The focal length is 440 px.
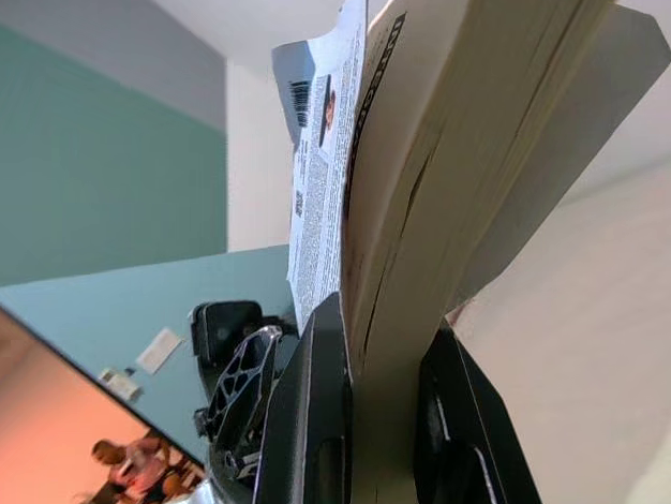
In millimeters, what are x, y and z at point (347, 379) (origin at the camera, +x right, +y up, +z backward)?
(2, -20, -67)

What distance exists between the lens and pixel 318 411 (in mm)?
62

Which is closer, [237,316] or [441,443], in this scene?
[441,443]

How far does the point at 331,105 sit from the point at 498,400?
0.076 meters

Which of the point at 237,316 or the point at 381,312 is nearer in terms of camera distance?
the point at 381,312

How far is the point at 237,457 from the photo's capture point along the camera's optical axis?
183 millimetres

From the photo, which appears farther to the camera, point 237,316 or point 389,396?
point 237,316

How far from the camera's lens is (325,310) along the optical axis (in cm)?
8.1

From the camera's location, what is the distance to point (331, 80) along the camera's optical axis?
0.360 ft

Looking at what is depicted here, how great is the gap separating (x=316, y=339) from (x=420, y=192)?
3.0cm

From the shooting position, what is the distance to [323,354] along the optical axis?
7.0cm

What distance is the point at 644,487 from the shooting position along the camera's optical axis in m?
0.526

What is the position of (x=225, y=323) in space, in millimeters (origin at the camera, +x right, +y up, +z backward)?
(-74, -48, -293)

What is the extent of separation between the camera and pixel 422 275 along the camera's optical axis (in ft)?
0.214

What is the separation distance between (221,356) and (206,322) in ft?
0.082

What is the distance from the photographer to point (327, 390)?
6.4cm

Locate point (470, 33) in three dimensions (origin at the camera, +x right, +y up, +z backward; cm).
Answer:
(2.0, 3.2, -6.4)

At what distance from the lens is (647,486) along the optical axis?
52.3 cm

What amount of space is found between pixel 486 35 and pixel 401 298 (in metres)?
0.041

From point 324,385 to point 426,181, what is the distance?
3.4 cm
